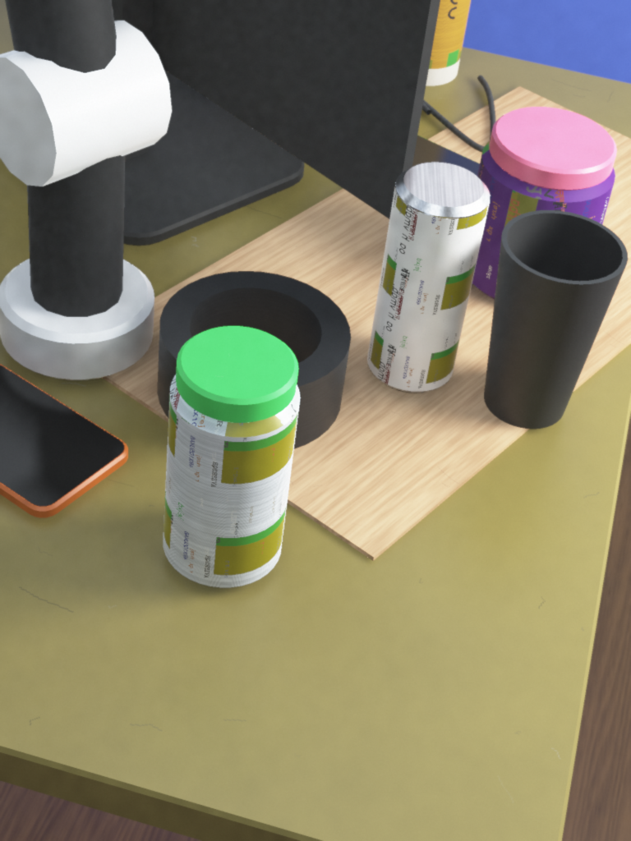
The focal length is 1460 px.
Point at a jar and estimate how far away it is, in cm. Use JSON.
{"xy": [229, 455], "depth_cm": 68.6}
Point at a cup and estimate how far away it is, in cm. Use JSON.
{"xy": [547, 312], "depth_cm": 80.2}
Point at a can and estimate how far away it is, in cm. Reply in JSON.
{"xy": [426, 275], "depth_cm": 82.0}
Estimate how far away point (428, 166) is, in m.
0.823
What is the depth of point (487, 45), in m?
1.545
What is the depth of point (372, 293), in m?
0.954
